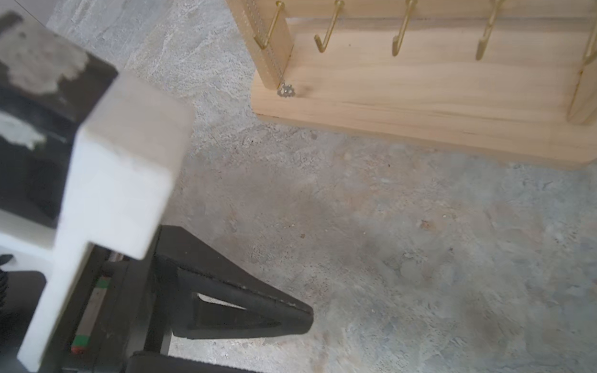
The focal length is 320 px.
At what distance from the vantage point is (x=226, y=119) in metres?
0.332

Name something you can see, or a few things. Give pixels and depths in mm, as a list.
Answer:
- grey stone-patterned desk (489,286): 234 mm

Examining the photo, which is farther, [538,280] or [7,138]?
[538,280]

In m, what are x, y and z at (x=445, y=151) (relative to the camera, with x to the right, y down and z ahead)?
(0.105, -0.021, 0.271)

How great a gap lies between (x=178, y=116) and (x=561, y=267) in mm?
252

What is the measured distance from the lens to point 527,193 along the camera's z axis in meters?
0.250

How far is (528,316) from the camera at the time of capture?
0.223 m

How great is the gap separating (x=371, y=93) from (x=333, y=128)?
0.037 metres

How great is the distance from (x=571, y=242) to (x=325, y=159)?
167mm

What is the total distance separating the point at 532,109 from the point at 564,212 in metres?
0.066

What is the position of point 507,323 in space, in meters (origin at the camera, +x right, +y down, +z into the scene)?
(0.130, 0.084, 0.224)

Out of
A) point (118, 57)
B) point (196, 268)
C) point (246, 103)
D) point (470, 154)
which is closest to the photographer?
point (196, 268)

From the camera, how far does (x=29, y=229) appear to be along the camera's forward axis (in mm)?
69

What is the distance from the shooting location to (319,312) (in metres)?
0.249

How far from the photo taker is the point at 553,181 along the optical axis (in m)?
0.250

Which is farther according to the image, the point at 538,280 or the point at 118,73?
the point at 538,280

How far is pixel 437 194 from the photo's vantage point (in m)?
0.262

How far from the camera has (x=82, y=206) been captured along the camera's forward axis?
0.218 ft
